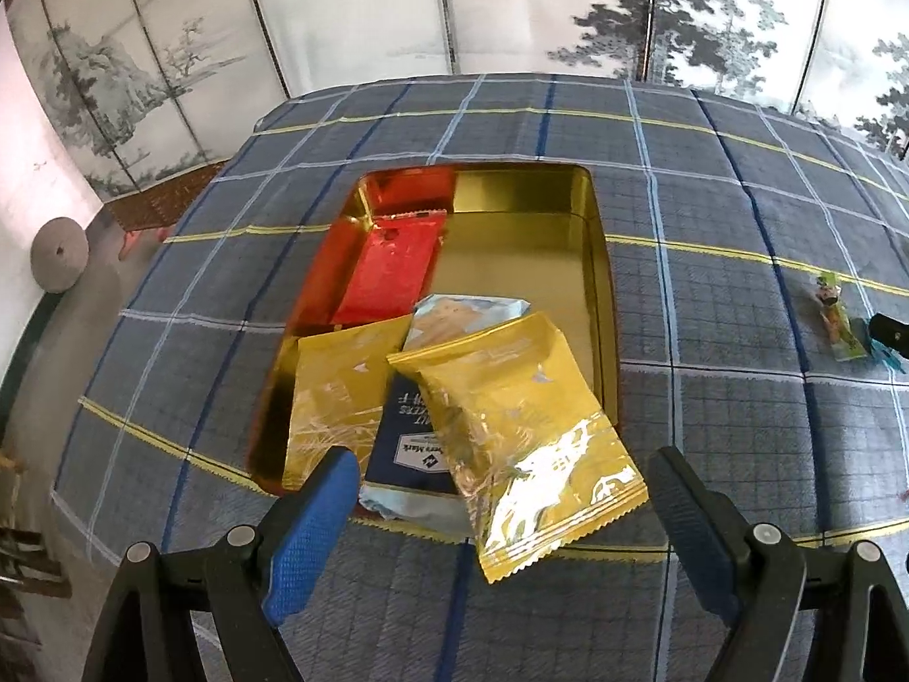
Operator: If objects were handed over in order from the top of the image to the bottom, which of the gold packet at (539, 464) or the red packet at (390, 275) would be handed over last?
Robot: The gold packet
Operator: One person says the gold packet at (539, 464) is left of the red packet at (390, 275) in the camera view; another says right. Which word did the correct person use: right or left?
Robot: Right
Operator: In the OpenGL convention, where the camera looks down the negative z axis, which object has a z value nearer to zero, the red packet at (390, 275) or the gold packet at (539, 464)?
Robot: The gold packet
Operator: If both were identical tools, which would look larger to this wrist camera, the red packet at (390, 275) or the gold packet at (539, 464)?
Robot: The gold packet
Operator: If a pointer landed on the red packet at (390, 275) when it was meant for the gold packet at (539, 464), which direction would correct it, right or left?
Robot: Right
